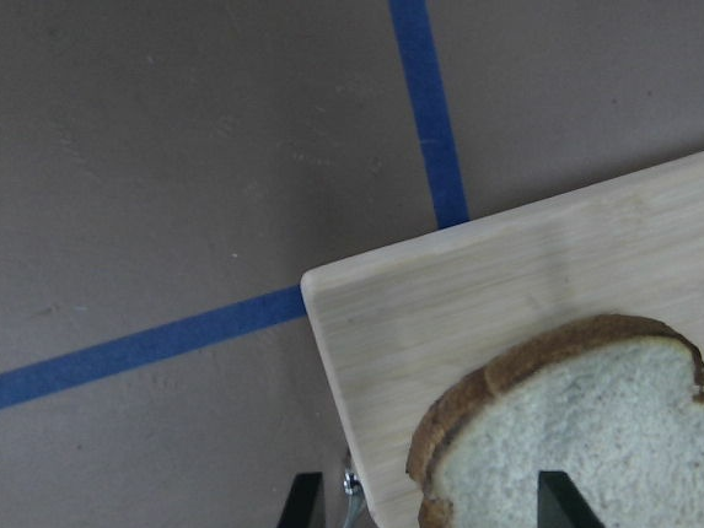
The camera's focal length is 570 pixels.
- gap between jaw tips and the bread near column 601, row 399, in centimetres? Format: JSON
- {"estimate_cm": 6}
